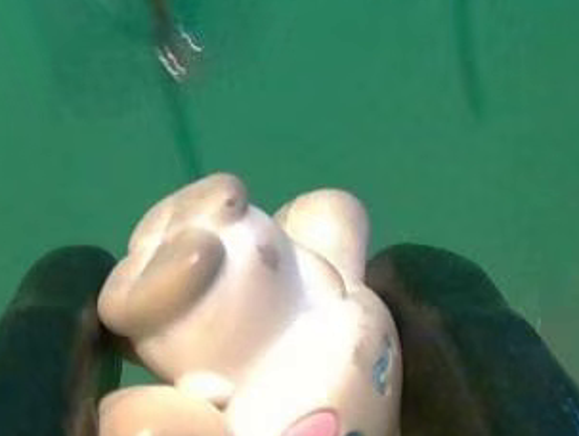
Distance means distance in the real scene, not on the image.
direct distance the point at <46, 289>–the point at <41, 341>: 1 centimeter.
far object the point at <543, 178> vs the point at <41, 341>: The point at <543, 178>.
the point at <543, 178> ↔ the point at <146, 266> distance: 23 centimeters.
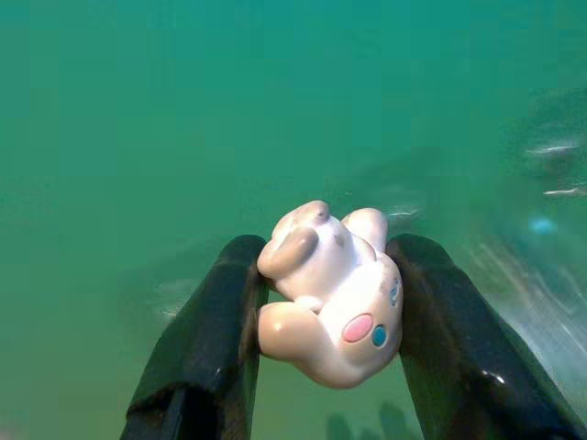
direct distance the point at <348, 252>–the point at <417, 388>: 3 centimeters.
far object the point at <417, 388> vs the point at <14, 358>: The point at <14, 358>.
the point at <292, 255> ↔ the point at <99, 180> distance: 11 centimeters.
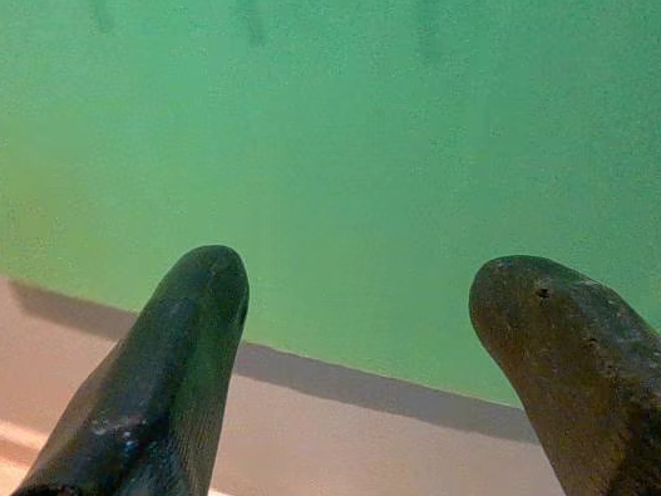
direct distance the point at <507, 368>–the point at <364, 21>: 20 centimeters.
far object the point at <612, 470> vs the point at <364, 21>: The point at <364, 21>.
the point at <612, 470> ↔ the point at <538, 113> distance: 21 centimeters.
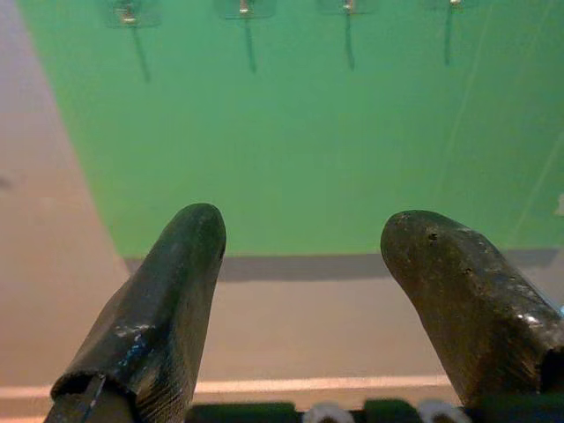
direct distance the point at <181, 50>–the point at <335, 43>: 14 centimeters.
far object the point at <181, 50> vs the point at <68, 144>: The point at <68, 144>.
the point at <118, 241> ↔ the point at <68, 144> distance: 13 centimeters.
